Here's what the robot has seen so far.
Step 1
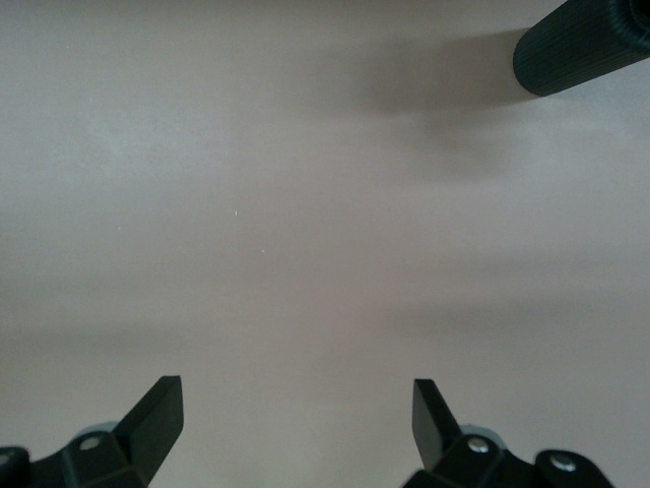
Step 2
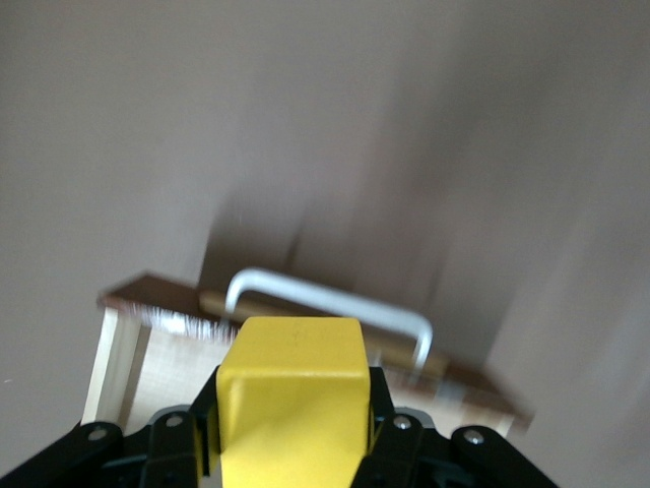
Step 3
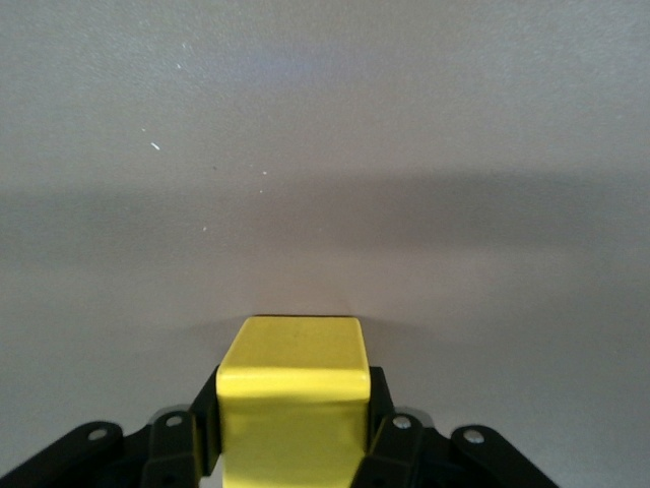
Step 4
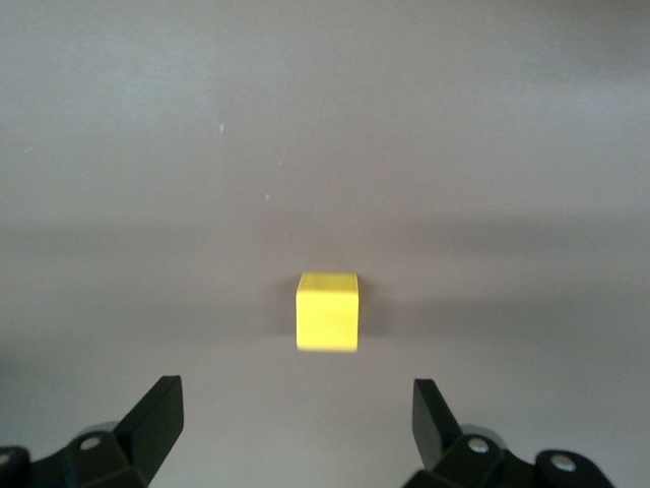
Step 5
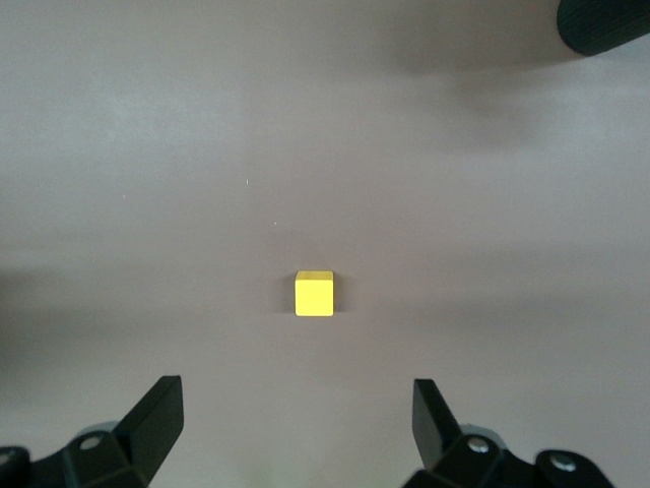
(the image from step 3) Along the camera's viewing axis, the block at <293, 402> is 13.2 cm out.
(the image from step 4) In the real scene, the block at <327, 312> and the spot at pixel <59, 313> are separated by 27.1 cm, point to point.
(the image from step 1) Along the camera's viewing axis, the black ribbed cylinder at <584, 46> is 39.9 cm out.
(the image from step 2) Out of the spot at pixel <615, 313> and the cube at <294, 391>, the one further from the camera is the spot at pixel <615, 313>.
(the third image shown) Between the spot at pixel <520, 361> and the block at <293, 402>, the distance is 11.0 cm.
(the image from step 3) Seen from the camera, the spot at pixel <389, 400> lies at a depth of 13.0 cm.
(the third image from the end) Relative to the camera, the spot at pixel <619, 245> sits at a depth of 16.2 cm.
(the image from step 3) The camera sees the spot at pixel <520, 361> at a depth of 17.9 cm.
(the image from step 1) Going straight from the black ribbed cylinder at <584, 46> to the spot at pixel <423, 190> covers 24.7 cm.
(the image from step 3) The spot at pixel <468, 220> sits 16.0 cm from the camera.
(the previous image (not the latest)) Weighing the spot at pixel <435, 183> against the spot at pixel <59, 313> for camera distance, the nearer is the spot at pixel <435, 183>.
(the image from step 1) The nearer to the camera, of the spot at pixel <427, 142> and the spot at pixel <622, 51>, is the spot at pixel <622, 51>.
